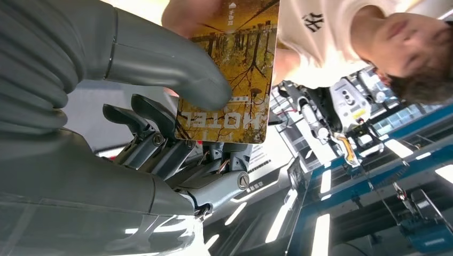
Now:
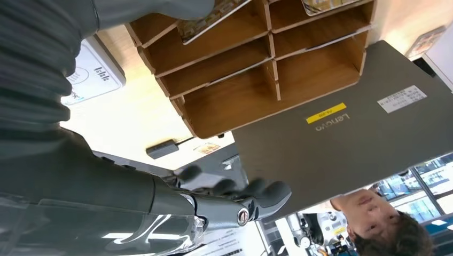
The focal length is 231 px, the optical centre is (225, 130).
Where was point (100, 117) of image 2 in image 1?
out of view
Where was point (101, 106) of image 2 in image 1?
out of view
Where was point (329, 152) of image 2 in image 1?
out of view
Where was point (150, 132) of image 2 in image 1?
out of view
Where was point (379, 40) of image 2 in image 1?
out of view
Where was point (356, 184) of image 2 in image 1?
out of view
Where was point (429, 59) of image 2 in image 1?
out of view
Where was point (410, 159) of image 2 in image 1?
out of view
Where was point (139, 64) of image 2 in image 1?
out of view
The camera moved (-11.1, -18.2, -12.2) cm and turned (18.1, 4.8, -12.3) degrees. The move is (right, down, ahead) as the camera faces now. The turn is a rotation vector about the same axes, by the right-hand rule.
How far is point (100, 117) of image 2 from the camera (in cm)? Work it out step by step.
In image 1: out of view, so can't triangulate
Depth by eye ≈ 37.4 cm
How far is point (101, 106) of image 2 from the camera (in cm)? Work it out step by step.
In image 1: out of view, so can't triangulate
Depth by eye ≈ 35.0 cm
